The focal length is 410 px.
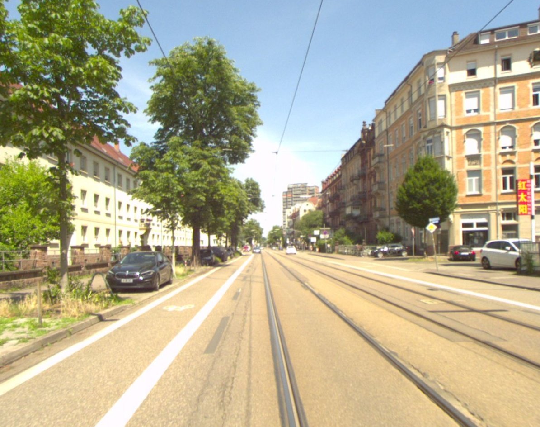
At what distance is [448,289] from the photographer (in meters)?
16.1

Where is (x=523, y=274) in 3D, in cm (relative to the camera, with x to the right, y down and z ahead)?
(1068, 262, 1758)

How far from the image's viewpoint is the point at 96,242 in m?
36.6

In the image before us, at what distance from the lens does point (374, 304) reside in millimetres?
11958

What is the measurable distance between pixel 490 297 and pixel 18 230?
19255 mm

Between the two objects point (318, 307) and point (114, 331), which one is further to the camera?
point (318, 307)

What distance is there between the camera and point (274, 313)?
34.5 ft

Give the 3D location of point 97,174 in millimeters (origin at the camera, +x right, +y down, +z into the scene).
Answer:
(-15829, -3423, 37573)

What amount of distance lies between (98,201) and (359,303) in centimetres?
3134

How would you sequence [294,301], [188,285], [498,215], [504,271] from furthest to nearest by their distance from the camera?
[498,215] > [504,271] > [188,285] > [294,301]

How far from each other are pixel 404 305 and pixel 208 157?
1784 centimetres

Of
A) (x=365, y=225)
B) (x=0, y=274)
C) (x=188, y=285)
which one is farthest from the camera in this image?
(x=365, y=225)

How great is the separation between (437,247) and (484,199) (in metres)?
6.20

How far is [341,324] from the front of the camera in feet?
29.6

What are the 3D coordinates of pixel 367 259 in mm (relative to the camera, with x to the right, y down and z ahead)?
(10677, 5130, 45195)

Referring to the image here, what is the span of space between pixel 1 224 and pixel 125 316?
37.5ft

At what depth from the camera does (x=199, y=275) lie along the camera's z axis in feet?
77.0

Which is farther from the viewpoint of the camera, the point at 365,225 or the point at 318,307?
the point at 365,225

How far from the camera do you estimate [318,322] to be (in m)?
9.25

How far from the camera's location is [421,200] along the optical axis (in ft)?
116

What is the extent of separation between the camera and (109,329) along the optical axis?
8.54m

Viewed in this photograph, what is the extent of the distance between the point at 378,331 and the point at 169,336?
4141 mm

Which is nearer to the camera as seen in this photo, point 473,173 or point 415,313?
point 415,313
